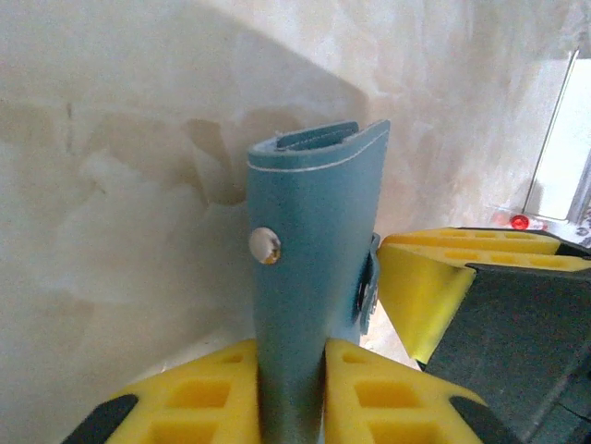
Q1. Tell me: the spot at <520, 328> or the spot at <74, 289>, which is nearer the camera?
A1. The spot at <74, 289>.

Q2. Tell me: the spot at <345, 47> or the spot at <295, 348>, which is nearer the camera?
A2. The spot at <295, 348>.

Q3. Tell me: the spot at <471, 215> or the spot at <382, 286>, which is nearer the camera?
A3. The spot at <382, 286>.

Q4. Depth of the spot at <428, 302> from the viewer? No need to be exact. Spell it out.
A4. Four inches.

Q5. distance from the spot at <295, 348> to the spot at <74, 289>? No need to be exact. Spell it out.
A5. Two inches.

Q6. I'd like to know the distance between the spot at <520, 328> and the spot at <471, 215>. No need to be exact. Spell it out.
A6. Seven inches.

